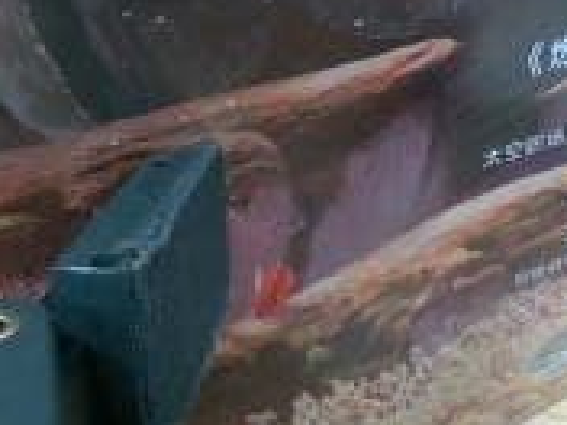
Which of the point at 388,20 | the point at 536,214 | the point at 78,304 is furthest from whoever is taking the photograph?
the point at 536,214

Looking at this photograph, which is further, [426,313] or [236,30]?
[426,313]

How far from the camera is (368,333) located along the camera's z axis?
0.15m

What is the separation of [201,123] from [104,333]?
0.132 feet

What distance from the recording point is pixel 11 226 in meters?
0.10

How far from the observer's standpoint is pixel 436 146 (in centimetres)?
13.1

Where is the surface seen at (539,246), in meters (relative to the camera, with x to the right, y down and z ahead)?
(0.060, 0.008, 0.159)

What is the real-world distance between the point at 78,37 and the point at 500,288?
11.1 cm

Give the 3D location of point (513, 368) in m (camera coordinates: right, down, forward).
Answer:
(0.061, 0.041, 0.182)

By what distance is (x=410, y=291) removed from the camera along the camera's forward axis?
0.15 m

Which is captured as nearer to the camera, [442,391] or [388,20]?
[388,20]

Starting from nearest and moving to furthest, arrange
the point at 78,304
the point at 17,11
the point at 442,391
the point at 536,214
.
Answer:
the point at 78,304 < the point at 17,11 < the point at 536,214 < the point at 442,391

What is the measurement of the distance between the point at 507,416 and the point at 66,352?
155mm

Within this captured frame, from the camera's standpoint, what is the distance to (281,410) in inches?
5.97

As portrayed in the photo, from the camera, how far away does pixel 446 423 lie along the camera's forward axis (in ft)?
0.60

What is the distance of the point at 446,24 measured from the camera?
0.389ft

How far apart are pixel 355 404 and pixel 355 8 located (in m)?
0.09

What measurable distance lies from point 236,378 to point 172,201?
68mm

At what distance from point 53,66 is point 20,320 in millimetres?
41

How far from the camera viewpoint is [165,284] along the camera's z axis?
2.97 inches

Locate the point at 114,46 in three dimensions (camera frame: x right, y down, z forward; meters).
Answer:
(-0.023, -0.023, 0.099)

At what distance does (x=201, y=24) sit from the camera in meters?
0.10

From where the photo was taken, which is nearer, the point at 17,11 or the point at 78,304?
the point at 78,304
